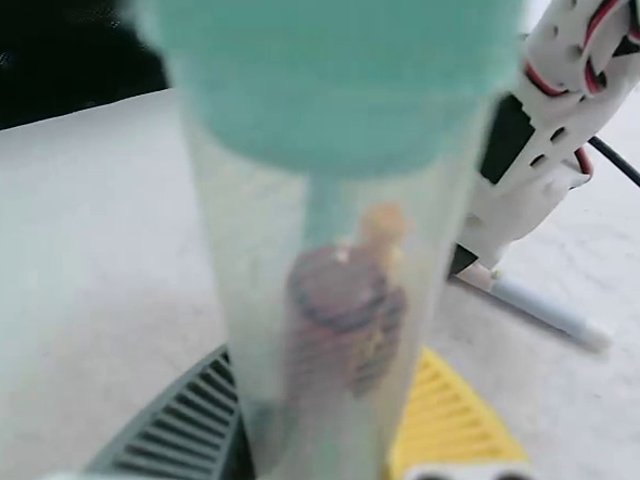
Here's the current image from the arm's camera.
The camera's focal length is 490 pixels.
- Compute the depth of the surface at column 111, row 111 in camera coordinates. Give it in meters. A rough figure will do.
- Around 0.42 meters
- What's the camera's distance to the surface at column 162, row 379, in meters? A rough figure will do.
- Around 0.24 meters
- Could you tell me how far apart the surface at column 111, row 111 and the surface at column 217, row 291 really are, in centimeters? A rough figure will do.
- Around 24 centimeters
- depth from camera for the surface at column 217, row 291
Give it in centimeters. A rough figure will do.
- Around 27 centimeters
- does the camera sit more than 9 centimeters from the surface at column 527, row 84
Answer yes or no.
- Yes
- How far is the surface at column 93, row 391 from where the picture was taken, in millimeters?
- Around 239 millimeters
